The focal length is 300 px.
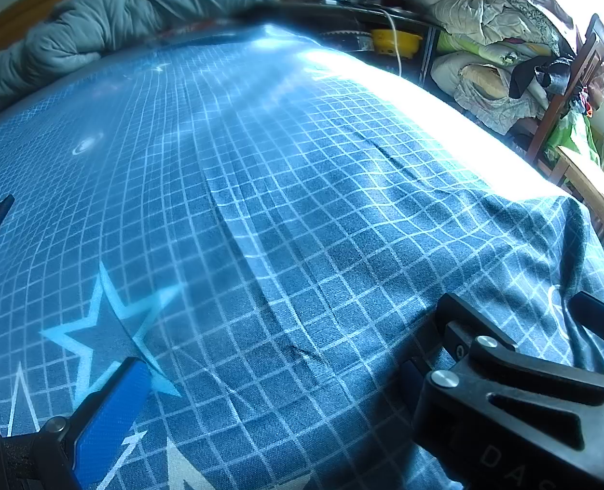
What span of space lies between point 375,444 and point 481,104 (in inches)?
45.07

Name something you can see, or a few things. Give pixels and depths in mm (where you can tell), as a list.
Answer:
- grey quilt (109, 18)
- blue grid bedsheet (278, 172): 249 mm

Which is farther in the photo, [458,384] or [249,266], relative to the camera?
[249,266]

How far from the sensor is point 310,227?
0.208 metres

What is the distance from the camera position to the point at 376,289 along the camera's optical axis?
0.175 metres

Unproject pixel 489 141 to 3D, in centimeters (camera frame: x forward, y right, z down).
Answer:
(31.3, 24.4, -13.9)

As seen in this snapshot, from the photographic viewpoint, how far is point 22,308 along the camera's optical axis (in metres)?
0.164

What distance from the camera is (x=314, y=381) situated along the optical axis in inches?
5.63

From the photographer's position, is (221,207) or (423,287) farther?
(221,207)

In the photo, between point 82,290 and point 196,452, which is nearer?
point 196,452

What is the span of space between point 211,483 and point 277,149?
0.267 metres

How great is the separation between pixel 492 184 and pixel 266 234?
0.223m

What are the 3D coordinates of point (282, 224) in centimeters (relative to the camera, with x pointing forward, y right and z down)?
(21.2, -1.4, -1.5)

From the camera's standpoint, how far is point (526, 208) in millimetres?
223

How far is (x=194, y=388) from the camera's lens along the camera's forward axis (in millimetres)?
140

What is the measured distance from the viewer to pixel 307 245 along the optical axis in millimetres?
198

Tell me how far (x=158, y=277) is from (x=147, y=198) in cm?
9.4

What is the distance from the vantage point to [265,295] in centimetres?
17.6
